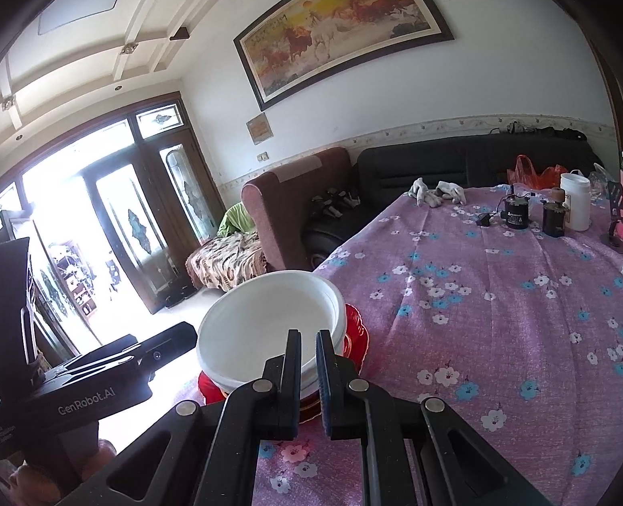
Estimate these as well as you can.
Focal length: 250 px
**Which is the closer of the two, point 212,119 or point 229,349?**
Point 229,349

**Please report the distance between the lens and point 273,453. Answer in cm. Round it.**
17 centimeters

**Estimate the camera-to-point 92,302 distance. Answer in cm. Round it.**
226 centimeters

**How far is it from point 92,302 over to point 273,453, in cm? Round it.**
358 centimeters

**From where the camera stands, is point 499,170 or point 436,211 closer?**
Point 436,211

